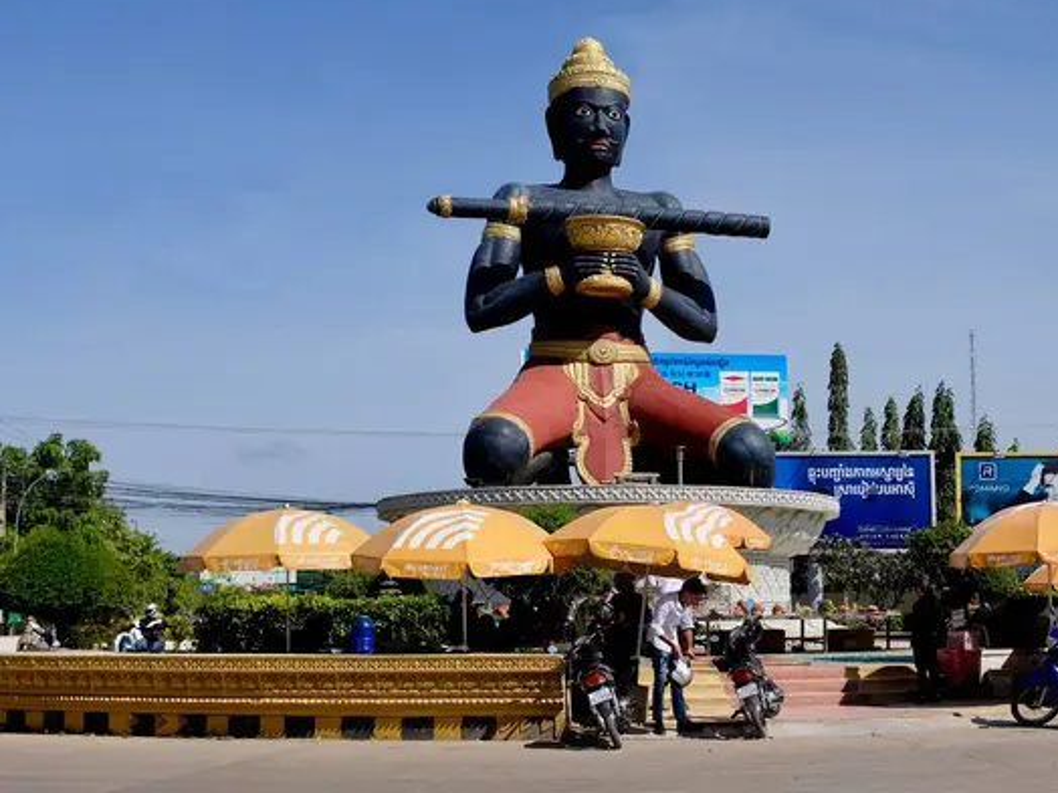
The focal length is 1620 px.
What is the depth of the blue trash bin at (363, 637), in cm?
1593.0
